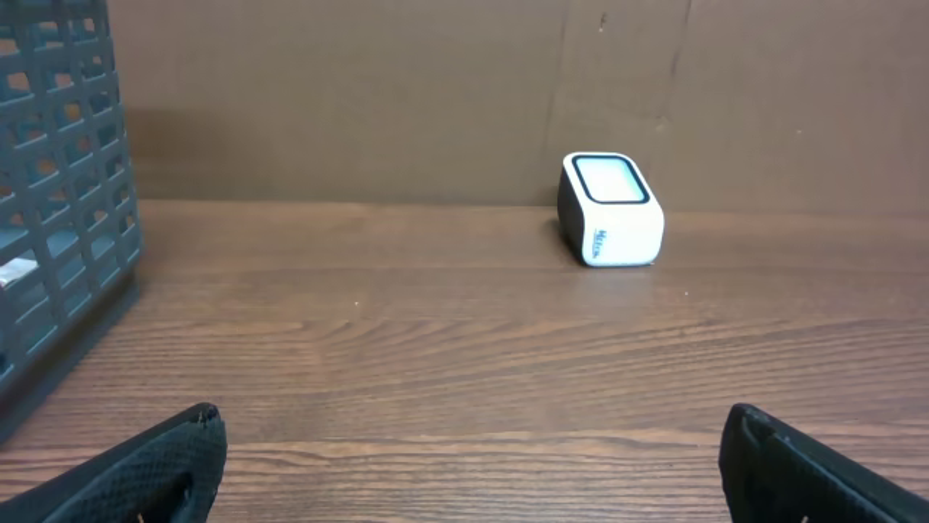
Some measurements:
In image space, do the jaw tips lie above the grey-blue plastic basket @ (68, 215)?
no
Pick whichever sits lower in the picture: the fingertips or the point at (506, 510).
the point at (506, 510)
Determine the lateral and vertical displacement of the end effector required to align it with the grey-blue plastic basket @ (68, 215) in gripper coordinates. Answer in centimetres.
left by 25 and down by 3
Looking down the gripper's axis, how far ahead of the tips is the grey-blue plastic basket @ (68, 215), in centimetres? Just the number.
21
